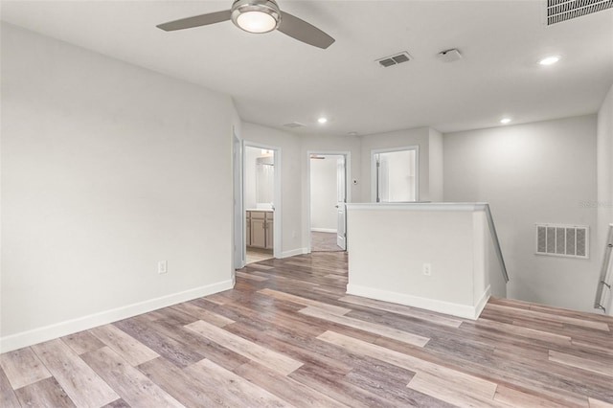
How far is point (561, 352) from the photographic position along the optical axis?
222 centimetres

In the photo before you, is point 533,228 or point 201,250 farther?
point 533,228

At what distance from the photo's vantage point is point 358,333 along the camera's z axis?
257 cm

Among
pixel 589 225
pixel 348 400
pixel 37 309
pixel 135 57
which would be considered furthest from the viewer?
pixel 589 225

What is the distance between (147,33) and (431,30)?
2223 millimetres

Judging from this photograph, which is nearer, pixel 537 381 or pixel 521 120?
pixel 537 381

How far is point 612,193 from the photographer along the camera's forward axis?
3.67 metres

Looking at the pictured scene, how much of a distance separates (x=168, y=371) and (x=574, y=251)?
5.99 meters

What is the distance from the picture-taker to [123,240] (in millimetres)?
2916

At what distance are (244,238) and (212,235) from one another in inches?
62.9

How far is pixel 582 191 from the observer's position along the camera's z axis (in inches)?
195

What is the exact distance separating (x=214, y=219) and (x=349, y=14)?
2540 mm

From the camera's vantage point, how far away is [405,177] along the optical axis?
27.1 feet

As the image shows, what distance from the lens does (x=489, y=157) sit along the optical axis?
5746 mm

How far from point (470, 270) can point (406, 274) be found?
2.05 feet

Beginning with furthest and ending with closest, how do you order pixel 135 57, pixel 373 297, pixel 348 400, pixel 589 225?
pixel 589 225, pixel 373 297, pixel 135 57, pixel 348 400

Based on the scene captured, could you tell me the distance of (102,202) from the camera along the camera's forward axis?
9.15ft

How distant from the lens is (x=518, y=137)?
545cm

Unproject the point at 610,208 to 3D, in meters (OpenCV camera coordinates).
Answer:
(3.68, 0.05, 3.79)

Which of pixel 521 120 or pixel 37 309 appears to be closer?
pixel 37 309

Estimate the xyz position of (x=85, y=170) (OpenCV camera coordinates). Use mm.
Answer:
(-1892, -283, 2689)

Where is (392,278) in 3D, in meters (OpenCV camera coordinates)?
(0.93, 0.80, 3.40)

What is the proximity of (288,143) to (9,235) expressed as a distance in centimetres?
441
